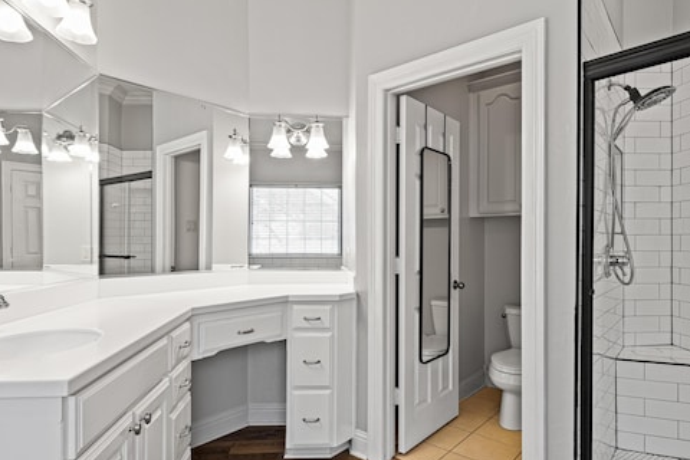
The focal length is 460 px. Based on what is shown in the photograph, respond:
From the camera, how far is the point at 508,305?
3.47m

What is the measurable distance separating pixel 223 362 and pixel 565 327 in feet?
6.30

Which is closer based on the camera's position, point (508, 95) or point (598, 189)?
point (598, 189)

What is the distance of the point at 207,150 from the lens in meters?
2.73

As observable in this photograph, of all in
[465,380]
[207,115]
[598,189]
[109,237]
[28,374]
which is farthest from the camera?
[465,380]

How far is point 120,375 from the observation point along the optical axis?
1.27 m

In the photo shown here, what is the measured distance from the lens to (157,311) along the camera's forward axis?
1.87m

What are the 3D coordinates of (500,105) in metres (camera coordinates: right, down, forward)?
(1.18, -0.94, 3.52)

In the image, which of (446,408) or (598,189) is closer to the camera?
(598,189)

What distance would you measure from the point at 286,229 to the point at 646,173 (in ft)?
6.86

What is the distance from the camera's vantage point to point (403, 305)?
97.4 inches

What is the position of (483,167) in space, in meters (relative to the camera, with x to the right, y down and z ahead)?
(1.07, -0.48, 3.57)

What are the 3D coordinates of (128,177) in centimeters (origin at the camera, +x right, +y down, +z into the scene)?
(-115, -28, 239)

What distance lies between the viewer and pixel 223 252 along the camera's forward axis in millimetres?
2788

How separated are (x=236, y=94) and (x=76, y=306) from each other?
5.18 feet

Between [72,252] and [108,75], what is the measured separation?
0.93 meters

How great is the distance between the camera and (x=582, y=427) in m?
1.77

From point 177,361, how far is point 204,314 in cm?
32

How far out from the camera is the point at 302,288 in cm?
267

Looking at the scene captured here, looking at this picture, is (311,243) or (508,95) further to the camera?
(508,95)

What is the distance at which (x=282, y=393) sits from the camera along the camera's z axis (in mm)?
2913

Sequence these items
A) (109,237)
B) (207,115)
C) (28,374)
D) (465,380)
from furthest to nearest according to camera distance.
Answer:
(465,380) → (207,115) → (109,237) → (28,374)

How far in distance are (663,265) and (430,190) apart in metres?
1.34
